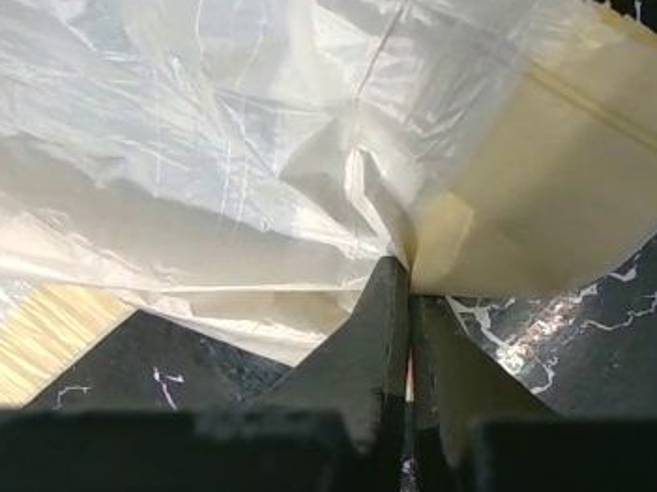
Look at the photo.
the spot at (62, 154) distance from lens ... 163 mm
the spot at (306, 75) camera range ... 127 mm
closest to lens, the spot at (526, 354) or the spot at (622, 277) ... the spot at (622, 277)
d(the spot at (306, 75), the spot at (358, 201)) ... 25 mm
